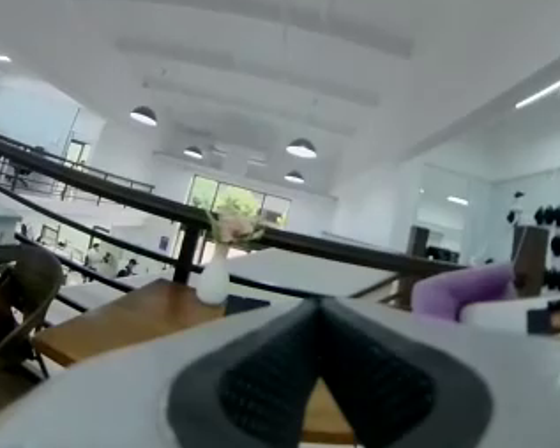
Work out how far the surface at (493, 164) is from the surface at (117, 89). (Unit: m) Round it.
8.2m

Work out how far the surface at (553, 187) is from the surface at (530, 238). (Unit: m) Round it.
2.9m

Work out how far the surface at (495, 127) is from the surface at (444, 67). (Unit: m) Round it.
2.3m

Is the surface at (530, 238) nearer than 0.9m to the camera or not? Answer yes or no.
No

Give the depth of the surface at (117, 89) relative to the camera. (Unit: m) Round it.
5.2m

